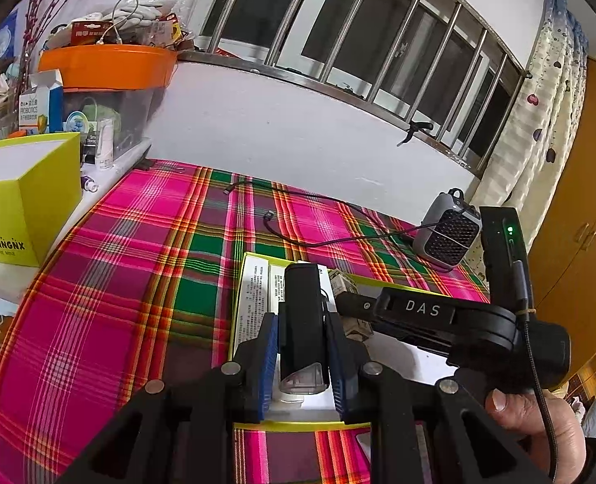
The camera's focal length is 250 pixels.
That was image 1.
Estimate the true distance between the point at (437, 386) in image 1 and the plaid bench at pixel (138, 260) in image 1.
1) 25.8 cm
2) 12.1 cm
1) 25.8 cm
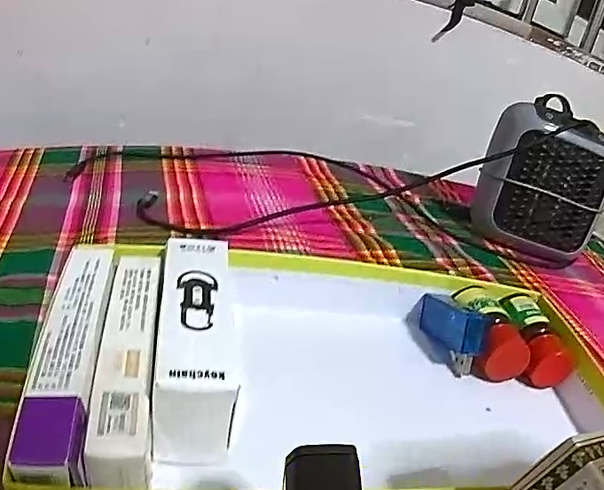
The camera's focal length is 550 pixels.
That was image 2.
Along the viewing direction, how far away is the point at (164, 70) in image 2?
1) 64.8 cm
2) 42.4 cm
1) 64.8 cm
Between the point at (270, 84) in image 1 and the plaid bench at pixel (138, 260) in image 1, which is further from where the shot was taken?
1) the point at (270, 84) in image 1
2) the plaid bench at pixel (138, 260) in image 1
1) the point at (270, 84) in image 1
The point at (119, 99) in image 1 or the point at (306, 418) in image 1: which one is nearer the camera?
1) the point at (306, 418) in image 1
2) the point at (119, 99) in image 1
1) the point at (306, 418) in image 1
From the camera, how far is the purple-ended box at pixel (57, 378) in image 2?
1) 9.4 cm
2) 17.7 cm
2) 17.7 cm
